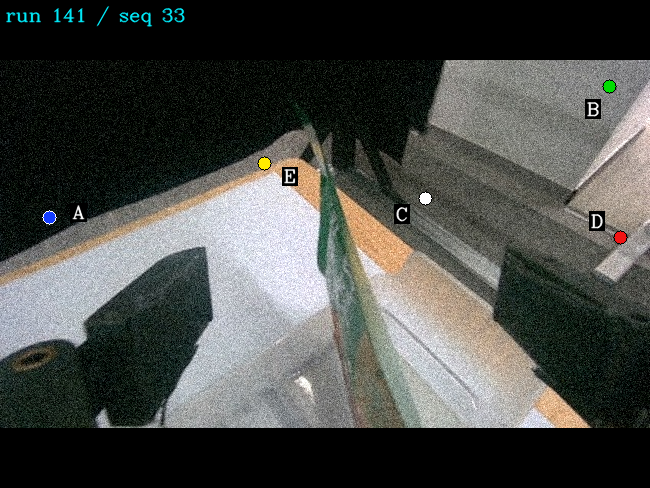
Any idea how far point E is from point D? A string stretched from point E to point D would measure 151 cm.
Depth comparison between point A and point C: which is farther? Of point A and point C, the one farther from the camera is point C.
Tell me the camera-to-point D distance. Point D has a depth from the camera of 128 cm.
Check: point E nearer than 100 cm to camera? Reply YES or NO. NO
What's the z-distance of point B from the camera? The camera is separated from point B by 111 cm.
